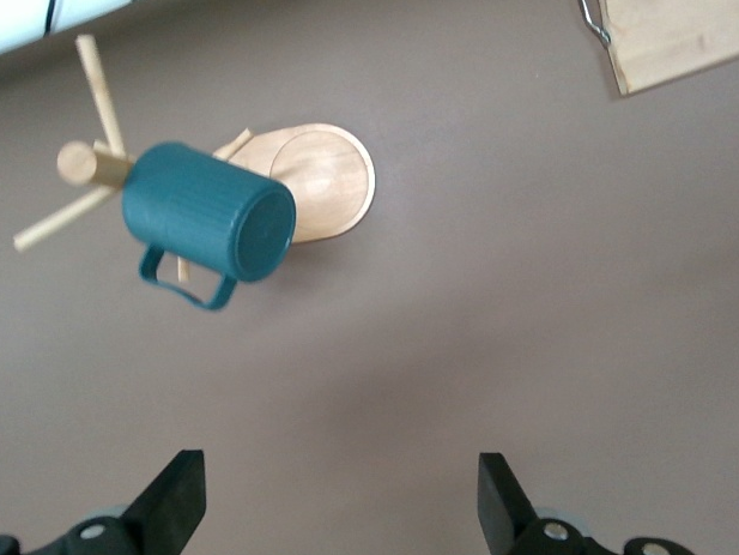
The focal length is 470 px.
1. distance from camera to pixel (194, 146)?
22.1 inches
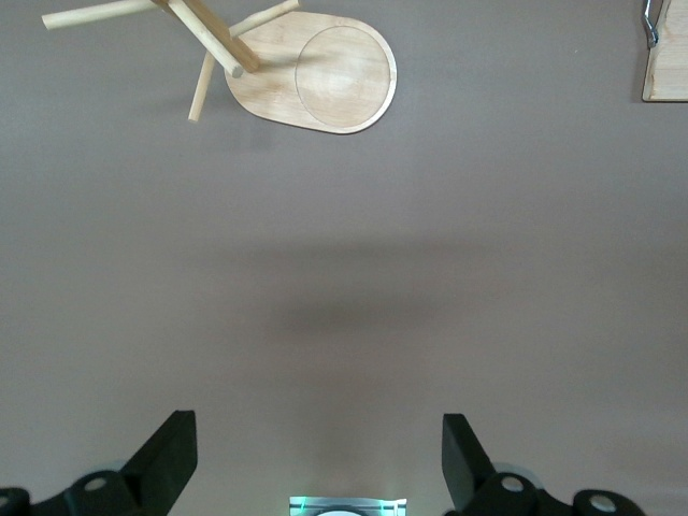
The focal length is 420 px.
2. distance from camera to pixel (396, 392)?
25.1 inches
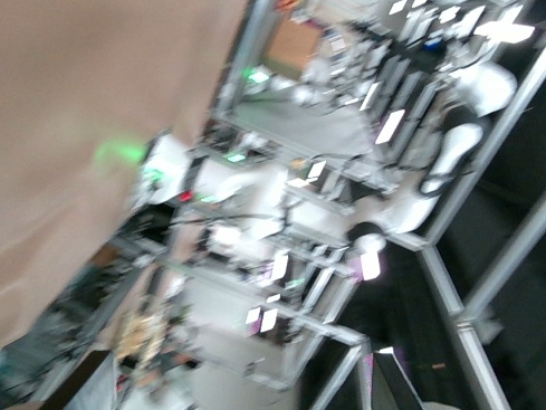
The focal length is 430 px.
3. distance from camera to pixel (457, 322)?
64.8 inches
